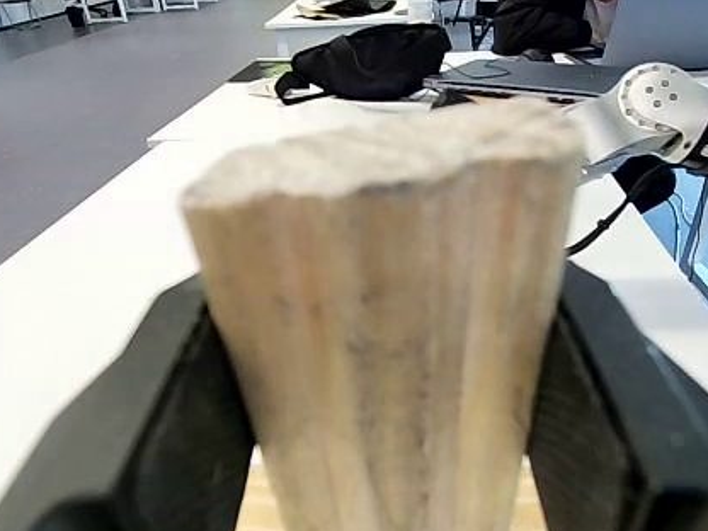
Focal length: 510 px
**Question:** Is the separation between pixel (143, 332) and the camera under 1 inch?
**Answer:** No

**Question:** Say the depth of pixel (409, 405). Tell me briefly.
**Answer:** Looking through the camera, pixel (409, 405) is about 2.7 inches away.

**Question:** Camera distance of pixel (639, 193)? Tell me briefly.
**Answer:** In camera coordinates, pixel (639, 193) has a depth of 16.6 inches.

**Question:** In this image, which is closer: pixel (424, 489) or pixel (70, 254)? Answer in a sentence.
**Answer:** Looking at pixel (424, 489) and pixel (70, 254), what sits nearer the lens is pixel (424, 489).

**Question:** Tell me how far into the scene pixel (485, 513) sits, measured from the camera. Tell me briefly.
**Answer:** The image puts pixel (485, 513) at a depth of 3.3 inches.

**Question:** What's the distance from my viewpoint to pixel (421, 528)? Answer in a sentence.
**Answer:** In this image, the depth of pixel (421, 528) is roughly 3.2 inches.

